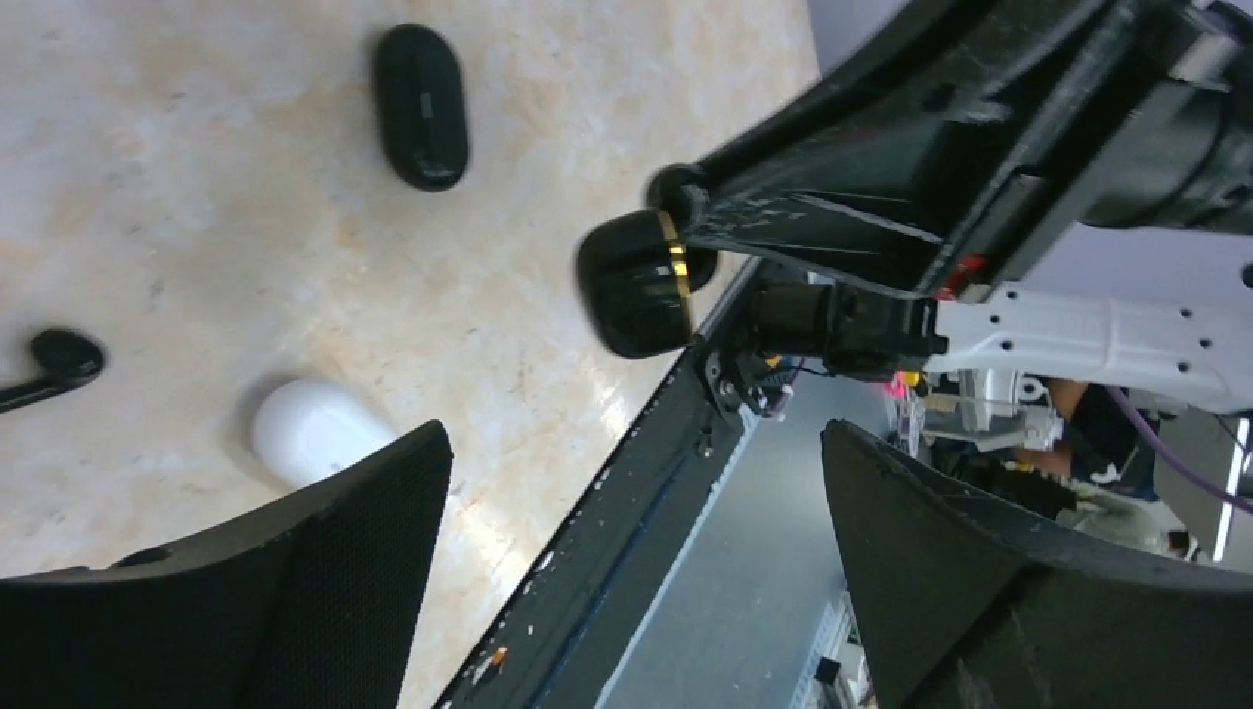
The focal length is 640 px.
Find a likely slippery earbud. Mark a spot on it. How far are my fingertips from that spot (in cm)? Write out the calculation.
Where the fingertips would meet: pixel (636, 437), depth ~ 14.9 cm
Likely slippery earbud: pixel (67, 355), depth ~ 18.8 cm
Ahead = object depth - fingertip depth = 18.8 - 14.9 = 3.9 cm
Right of the fingertips ~ -17.0 cm
Down from the fingertips ~ -1.9 cm
Total distance = sqrt(ahead**2 + right**2 + down**2) = sqrt(3.9**2 + (-17.0)**2 + (-1.9)**2) = 17.5 cm
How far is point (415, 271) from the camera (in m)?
0.290
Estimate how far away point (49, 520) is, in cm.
19.4
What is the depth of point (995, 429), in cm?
106.3
